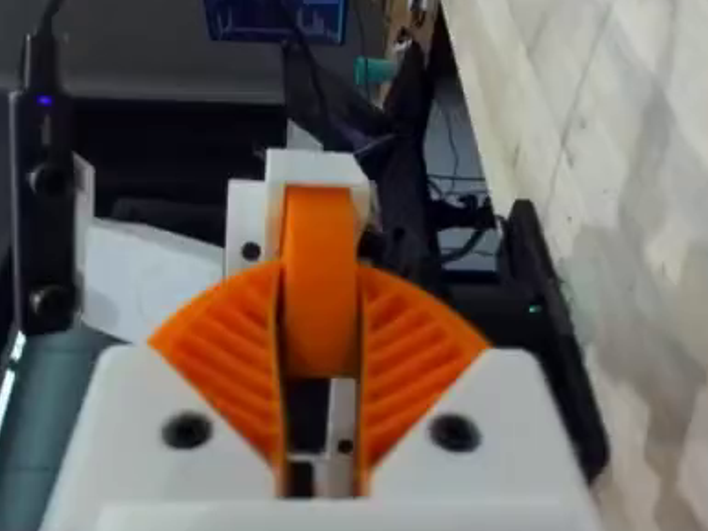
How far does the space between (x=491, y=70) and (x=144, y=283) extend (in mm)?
406

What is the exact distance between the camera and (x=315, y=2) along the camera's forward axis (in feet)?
4.816

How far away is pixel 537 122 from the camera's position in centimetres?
48.5

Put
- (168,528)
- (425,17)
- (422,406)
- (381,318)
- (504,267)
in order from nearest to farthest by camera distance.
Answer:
1. (168,528)
2. (422,406)
3. (381,318)
4. (504,267)
5. (425,17)

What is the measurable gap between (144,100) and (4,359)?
1.241 m

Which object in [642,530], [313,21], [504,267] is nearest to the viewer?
[642,530]

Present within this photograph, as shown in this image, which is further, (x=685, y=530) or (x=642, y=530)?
(x=642, y=530)

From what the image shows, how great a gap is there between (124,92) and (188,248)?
2852 mm

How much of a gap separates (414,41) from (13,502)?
2.123m

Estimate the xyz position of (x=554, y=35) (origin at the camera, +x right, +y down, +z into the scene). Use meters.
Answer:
(0.133, -0.154, 0.456)

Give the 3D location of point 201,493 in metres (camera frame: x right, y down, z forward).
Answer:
(-0.023, 0.034, 0.099)

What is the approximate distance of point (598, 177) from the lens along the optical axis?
1.268 ft

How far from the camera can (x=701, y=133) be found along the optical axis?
0.958ft

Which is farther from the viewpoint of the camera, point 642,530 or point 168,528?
point 642,530

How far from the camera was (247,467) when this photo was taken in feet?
0.336

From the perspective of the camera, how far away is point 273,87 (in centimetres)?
290.5

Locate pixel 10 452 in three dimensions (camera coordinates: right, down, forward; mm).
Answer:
(-1276, 698, 2425)

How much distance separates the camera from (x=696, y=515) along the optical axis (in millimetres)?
293

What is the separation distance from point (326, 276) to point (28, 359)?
109.32 inches

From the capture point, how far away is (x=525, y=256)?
0.466 meters

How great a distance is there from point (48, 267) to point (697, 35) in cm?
31.3

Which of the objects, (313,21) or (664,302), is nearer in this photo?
(664,302)

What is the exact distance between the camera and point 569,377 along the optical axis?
0.394 meters
